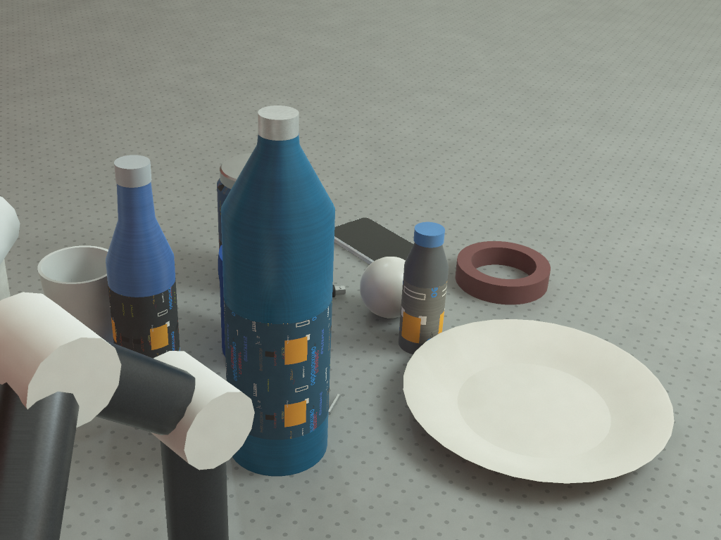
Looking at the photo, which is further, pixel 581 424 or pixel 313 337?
pixel 581 424

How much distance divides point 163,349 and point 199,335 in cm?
12.1

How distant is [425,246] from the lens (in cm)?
92.3

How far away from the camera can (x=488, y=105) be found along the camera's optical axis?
1.651m

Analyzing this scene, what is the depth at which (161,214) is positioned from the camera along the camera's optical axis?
1232mm

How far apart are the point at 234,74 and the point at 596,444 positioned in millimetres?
1107

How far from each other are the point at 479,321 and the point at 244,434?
0.451 m

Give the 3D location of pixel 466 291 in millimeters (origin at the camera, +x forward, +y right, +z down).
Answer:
(1090, 122, 25)

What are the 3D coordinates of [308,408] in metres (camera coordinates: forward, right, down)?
(0.786, -0.043, 0.115)

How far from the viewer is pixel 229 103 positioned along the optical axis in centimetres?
160.4

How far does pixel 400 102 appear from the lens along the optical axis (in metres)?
1.644

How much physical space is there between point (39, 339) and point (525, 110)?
128.4 cm

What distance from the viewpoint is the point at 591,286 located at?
1116 millimetres

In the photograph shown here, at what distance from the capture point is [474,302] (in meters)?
1.073

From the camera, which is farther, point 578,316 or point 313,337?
point 578,316

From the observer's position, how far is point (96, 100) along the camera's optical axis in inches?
62.38

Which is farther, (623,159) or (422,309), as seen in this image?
(623,159)
